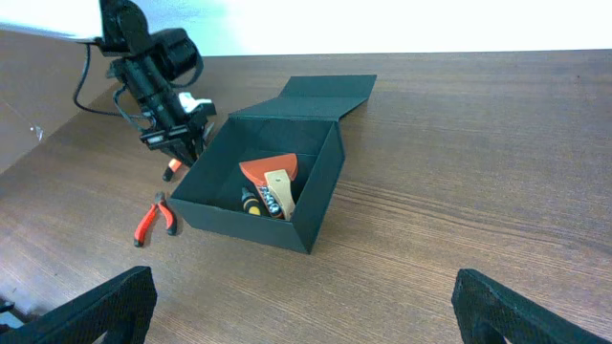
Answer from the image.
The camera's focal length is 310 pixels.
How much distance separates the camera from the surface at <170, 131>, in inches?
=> 19.3 inches.
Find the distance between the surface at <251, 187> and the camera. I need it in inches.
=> 20.4 inches.
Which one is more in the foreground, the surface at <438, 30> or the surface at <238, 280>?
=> The surface at <238, 280>.
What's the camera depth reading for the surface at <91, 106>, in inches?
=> 36.4 inches.
